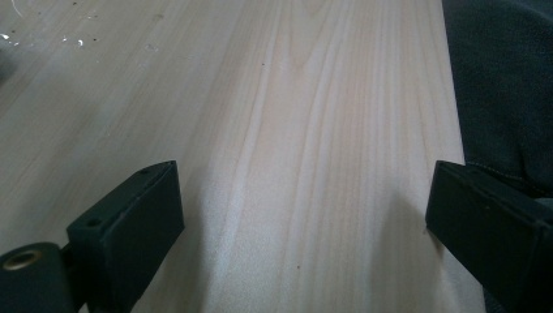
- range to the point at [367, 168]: 114 mm.
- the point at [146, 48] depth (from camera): 142 mm.
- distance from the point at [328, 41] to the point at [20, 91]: 148 mm.
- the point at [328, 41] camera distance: 147 mm.
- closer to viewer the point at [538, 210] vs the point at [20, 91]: The point at [538, 210].
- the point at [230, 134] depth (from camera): 120 mm.
